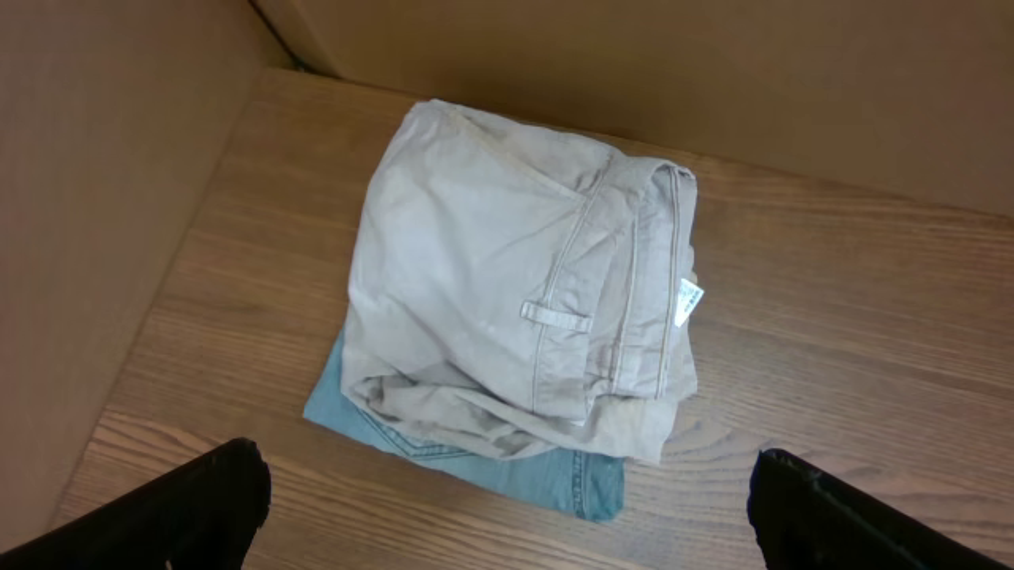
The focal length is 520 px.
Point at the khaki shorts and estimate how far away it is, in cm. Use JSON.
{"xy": [507, 285], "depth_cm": 40.1}
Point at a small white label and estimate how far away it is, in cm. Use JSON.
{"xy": [689, 301], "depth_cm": 42.0}
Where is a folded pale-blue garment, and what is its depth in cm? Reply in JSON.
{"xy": [474, 459], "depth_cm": 39.8}
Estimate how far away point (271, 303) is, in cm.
47.8
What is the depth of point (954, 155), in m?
0.409
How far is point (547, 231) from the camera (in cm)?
40.3
